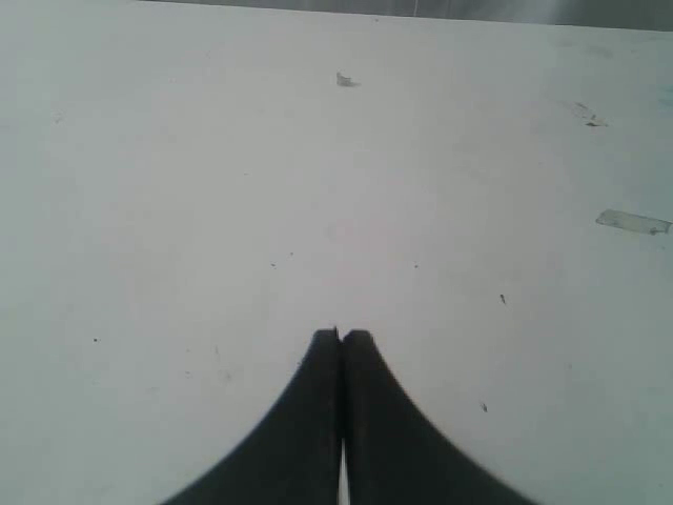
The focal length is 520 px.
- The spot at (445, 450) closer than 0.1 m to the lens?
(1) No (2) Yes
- (2)
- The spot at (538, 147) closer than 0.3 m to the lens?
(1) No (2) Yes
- (1)
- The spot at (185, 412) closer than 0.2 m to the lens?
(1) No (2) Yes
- (1)
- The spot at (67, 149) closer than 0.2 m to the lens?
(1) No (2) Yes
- (1)
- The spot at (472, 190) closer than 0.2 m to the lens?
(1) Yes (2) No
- (2)
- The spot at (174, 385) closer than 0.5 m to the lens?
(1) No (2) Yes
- (2)
